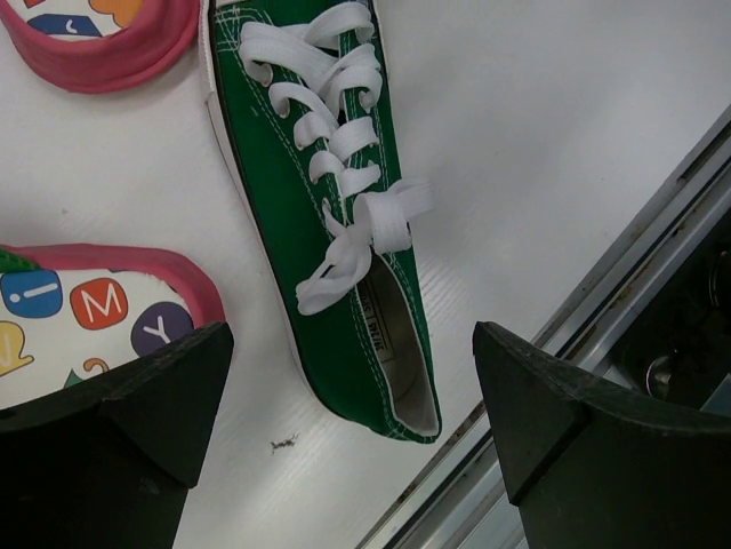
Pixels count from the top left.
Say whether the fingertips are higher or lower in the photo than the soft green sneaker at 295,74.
The fingertips are lower in the photo.
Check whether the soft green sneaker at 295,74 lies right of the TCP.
Nope.
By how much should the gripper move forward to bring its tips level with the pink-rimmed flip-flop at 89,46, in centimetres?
Approx. 11 centimetres.
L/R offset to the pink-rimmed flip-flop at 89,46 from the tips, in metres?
Just about 0.11 metres left.
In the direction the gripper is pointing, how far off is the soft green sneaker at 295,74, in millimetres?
Around 97 millimetres to go.
